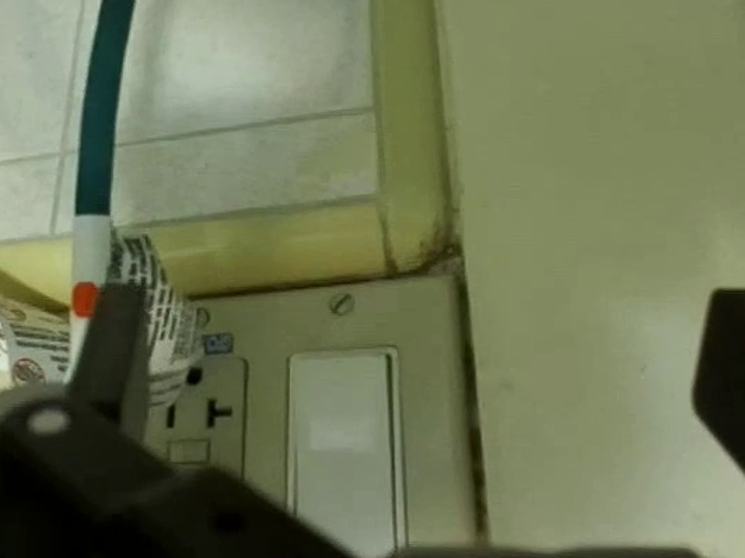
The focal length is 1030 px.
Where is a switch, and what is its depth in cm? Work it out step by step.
Position in the image: (342, 435)
Opposite edges: (289, 456), (401, 452)
Size in pixels = √((401 − 289)² + (456 − 452)²) = 112 px
Actual size ≈ 3.1 cm
Distance from the camera = focal length × actual size / size in pixels = 1030 × 3.1 / 112 = 28.5 cm
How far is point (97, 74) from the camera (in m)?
0.25
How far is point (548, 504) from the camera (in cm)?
25.7
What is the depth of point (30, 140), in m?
0.36
